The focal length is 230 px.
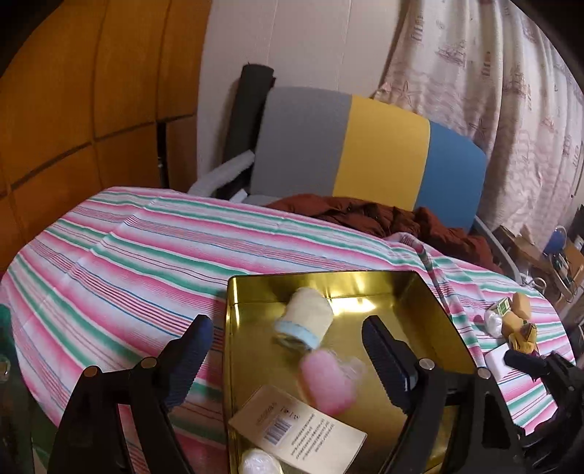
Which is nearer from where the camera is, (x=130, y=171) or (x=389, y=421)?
(x=389, y=421)

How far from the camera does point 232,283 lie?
0.835 ft

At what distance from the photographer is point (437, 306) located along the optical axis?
0.251 metres

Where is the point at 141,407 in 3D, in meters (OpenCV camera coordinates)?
(-0.045, 0.048, 0.047)

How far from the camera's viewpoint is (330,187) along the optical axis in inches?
36.53

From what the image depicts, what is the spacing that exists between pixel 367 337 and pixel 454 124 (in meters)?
1.321

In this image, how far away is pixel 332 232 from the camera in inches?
17.89

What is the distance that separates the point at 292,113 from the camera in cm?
84.3

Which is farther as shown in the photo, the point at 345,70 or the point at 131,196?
the point at 345,70

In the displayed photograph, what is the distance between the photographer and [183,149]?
3.613 ft

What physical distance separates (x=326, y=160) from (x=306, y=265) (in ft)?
2.226

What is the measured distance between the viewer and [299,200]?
727mm

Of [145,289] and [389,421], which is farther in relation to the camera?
[145,289]

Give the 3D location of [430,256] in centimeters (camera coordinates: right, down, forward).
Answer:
(30.9, 0.3, 41.5)

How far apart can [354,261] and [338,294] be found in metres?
0.108

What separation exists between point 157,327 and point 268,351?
14.3 cm

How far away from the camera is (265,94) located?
2.902 ft

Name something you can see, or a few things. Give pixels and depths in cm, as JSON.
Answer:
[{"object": "dark red garment", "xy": [365, 215], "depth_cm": 68.6}, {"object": "chair", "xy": [365, 146], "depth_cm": 82.5}]
